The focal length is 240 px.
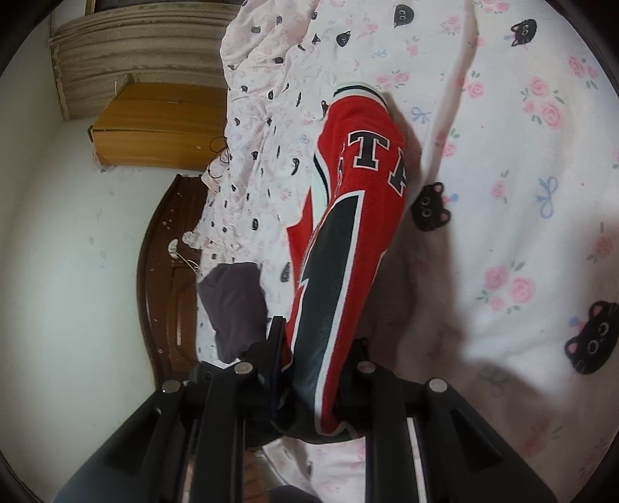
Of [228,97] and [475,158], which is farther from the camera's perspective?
[228,97]

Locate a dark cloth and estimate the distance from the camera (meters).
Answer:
(236, 305), 0.426 meters

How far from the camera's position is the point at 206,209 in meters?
1.407

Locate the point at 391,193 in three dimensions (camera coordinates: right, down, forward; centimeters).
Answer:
(4.1, -3.1, 10.1)

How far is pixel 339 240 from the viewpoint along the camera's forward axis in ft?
0.305

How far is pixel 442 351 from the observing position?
0.367ft

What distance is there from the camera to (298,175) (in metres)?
0.323

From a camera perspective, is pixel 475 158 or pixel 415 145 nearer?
pixel 475 158

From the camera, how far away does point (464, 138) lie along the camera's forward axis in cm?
10.4

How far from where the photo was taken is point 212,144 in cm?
149.0

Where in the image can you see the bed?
[522,193]

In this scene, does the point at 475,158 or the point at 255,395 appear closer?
the point at 255,395

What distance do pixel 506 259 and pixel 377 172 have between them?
0.260 ft

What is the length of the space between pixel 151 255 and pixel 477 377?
174.3cm

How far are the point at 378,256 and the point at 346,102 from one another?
0.110m

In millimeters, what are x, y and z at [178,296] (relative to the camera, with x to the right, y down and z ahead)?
(-788, 227, 1360)

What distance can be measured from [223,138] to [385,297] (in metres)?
1.683

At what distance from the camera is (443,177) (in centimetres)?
12.3

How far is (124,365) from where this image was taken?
3.750 ft
